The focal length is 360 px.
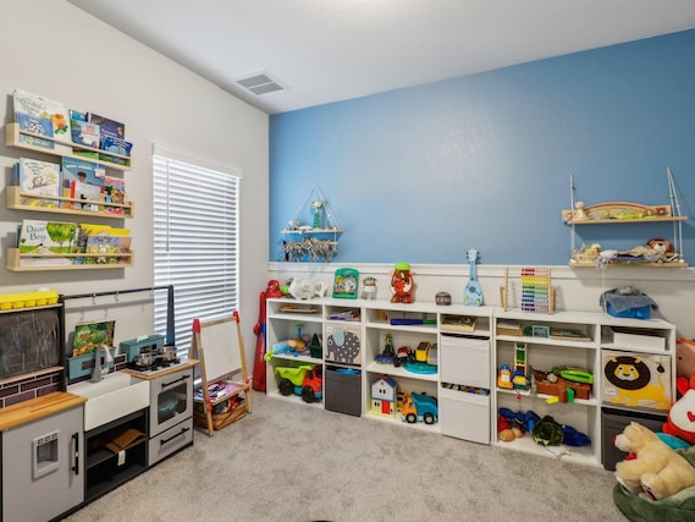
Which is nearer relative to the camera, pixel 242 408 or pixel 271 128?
pixel 242 408

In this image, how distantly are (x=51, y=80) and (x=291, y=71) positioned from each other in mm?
1601

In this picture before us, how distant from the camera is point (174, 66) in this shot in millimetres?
2779

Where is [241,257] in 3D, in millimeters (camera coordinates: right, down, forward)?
(-1036, -35, 3495)

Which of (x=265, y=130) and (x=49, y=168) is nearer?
(x=49, y=168)

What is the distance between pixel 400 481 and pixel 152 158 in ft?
8.97

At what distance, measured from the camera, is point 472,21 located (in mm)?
2311

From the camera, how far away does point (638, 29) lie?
94.8 inches

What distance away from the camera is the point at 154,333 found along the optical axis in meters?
2.68

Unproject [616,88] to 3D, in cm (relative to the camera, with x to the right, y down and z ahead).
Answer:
(190, -122, 258)

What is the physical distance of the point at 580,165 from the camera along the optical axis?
2.67 meters

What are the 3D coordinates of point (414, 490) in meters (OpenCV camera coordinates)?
(0.38, 1.29, 2.03)

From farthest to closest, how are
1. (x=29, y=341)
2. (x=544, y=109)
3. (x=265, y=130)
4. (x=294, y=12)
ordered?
(x=265, y=130) → (x=544, y=109) → (x=294, y=12) → (x=29, y=341)

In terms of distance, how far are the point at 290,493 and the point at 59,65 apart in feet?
9.17

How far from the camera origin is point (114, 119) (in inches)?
93.6

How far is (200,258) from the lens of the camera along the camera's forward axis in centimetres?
309

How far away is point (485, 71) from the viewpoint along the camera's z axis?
293 centimetres

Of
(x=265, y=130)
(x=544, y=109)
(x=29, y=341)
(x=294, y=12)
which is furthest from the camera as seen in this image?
(x=265, y=130)

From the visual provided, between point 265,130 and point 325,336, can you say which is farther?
point 265,130

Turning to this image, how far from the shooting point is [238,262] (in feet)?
11.4

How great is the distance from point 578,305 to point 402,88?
7.48 ft

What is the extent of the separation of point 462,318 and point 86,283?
2.59 meters

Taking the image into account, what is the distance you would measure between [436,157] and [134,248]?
97.2 inches
